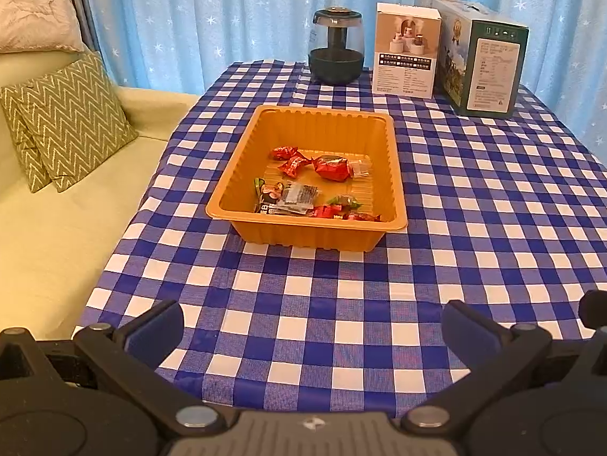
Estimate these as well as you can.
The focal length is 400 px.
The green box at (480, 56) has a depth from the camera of 67 centimeters.
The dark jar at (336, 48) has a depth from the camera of 83 centimeters.
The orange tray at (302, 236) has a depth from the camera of 44 centimeters.
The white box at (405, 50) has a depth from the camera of 76 centimeters.
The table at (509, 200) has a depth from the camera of 54 centimeters.
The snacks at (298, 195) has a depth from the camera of 48 centimeters.
